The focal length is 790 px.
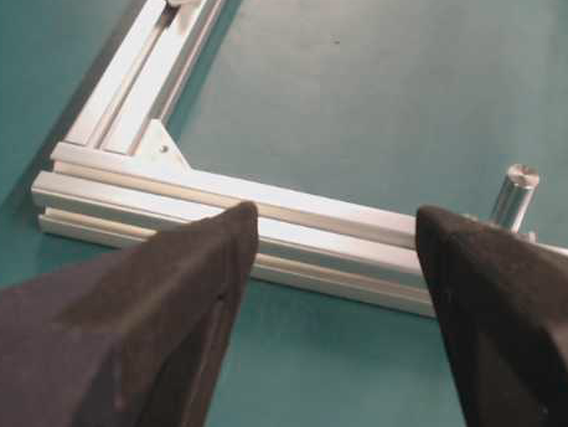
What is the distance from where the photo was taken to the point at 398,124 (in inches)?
16.60

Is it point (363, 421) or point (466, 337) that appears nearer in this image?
point (466, 337)

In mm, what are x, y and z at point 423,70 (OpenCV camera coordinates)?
(81, -83, 452)

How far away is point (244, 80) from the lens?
43.6 centimetres

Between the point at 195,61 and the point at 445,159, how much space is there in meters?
0.15

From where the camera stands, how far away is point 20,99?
1.367 ft

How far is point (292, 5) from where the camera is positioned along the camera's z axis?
483 millimetres

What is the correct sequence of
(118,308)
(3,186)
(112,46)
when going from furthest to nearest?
(112,46)
(3,186)
(118,308)

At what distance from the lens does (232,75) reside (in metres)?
0.44

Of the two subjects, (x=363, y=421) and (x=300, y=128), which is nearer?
(x=363, y=421)

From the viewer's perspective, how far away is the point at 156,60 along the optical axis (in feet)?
1.34

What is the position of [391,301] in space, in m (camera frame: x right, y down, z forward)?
(0.047, 0.038, 0.345)

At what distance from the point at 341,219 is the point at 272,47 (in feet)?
0.50

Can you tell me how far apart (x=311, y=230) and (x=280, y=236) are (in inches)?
0.57

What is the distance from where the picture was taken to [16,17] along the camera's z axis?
1.507 feet

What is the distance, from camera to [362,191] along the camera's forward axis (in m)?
0.39

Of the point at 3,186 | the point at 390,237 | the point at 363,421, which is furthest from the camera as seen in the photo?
the point at 3,186

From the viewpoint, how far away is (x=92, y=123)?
375 mm

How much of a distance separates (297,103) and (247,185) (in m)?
0.09

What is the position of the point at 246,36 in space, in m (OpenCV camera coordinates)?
(-0.022, -0.104, 0.461)

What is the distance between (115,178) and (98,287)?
268mm

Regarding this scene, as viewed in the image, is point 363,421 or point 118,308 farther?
point 363,421

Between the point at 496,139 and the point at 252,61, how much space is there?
14.3 centimetres
